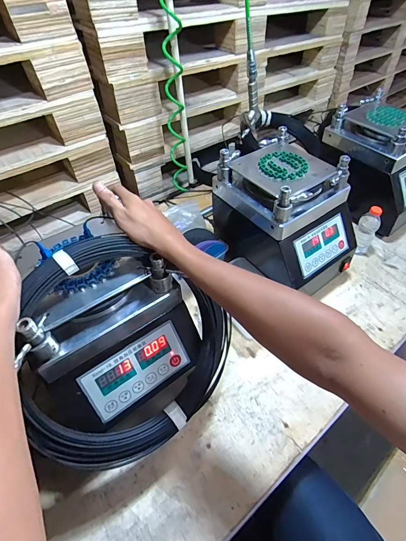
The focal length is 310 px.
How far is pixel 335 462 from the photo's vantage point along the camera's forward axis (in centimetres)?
83.9

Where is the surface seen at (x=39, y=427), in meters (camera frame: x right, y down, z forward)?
(-0.201, 0.191, 0.421)

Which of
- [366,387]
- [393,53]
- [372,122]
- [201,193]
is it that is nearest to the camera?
[366,387]

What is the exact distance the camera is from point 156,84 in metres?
0.90

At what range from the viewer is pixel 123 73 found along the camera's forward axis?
0.83 metres

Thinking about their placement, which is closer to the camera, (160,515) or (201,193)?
(160,515)

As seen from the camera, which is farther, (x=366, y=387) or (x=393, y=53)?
(x=393, y=53)

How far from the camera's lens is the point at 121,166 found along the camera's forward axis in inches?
41.90

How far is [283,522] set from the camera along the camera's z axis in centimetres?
57.4

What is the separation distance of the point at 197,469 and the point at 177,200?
2.413 ft

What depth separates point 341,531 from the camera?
1.704 ft

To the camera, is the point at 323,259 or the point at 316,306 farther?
the point at 323,259

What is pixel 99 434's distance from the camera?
1.528 feet

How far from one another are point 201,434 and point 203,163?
922 millimetres

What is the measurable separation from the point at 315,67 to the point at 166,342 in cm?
138.0

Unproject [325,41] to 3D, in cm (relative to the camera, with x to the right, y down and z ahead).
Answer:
(51.4, -96.4, 120.6)

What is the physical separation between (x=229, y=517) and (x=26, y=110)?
3.075 ft

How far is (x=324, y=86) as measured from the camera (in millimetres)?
1355

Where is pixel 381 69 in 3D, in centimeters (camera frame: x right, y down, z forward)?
(104.8, -118.4, 167.0)

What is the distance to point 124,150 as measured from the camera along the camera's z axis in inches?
38.61

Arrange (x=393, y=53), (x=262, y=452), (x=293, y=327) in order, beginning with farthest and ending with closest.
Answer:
(x=393, y=53)
(x=262, y=452)
(x=293, y=327)

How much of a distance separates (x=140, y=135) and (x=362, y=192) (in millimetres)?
700

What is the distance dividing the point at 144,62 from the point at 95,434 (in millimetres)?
891
